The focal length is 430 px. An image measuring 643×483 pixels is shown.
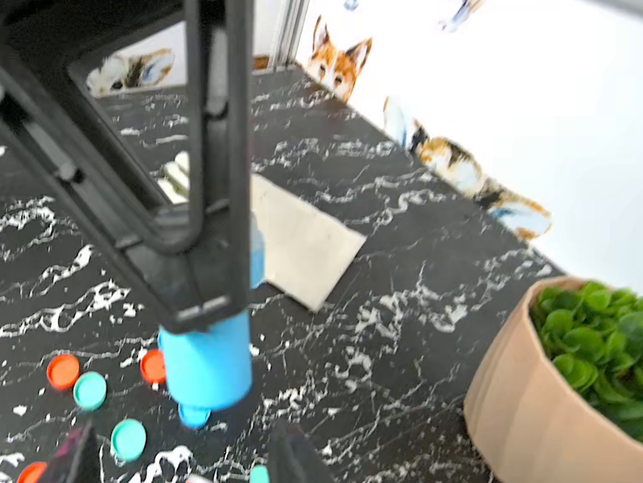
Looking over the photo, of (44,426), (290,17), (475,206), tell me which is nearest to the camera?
(44,426)

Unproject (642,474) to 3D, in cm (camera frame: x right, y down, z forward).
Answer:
(17.4, 12.3, 33.2)

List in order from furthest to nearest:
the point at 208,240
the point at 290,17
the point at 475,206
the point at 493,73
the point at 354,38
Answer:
the point at 290,17 > the point at 354,38 > the point at 475,206 > the point at 493,73 > the point at 208,240

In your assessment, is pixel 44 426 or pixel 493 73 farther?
pixel 493 73

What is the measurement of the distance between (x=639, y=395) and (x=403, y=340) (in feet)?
0.548

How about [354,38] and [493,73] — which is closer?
[493,73]

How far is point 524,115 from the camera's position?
642mm

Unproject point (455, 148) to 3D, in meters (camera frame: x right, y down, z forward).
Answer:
(0.187, -0.133, 0.728)

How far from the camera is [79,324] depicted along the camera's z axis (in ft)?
1.198

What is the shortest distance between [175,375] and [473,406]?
0.383 meters

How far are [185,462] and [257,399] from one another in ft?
0.259

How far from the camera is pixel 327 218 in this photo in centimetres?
55.9

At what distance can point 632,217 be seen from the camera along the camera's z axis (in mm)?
608

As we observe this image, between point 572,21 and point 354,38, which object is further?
point 354,38

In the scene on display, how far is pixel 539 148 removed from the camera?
64.5 cm

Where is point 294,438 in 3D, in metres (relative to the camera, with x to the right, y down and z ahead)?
(-0.007, 0.037, 0.094)

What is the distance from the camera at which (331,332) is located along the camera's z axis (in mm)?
459

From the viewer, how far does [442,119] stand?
72.5 centimetres

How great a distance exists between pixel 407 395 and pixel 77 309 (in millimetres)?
313

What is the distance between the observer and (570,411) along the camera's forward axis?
336 millimetres

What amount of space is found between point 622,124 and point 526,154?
0.102 meters

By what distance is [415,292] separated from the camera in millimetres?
535

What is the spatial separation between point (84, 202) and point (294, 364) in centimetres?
37.3
